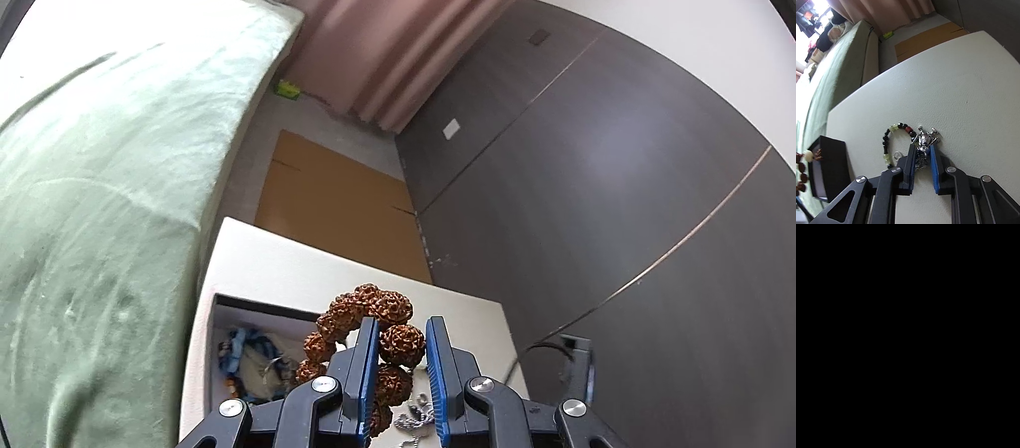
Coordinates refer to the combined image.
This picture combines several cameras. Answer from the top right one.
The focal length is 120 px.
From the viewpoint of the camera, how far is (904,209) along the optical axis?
4.15 inches

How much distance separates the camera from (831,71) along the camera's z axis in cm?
48.5

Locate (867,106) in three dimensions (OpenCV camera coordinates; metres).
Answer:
(-0.072, -0.011, 0.199)

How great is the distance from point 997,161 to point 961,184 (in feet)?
0.196

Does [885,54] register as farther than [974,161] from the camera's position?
Yes

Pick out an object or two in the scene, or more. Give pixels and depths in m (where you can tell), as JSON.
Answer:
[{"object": "black box", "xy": [830, 158], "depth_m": 0.151}, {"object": "silver pendant necklace", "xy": [925, 139]}, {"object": "white table", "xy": [976, 102], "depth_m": 0.113}]

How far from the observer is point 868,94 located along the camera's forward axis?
0.689 ft

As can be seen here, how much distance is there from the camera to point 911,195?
110mm

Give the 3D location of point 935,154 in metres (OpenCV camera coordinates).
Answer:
(0.023, 0.037, 0.095)

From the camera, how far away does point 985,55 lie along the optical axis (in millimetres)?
124

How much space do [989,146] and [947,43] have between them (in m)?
0.171

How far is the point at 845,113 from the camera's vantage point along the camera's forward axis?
0.757ft

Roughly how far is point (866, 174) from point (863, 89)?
0.532 feet

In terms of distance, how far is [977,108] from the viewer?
0.111 metres

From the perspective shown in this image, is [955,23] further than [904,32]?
No

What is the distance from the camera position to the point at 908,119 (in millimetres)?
148

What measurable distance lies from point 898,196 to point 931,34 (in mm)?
1134

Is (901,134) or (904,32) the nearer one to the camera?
(901,134)
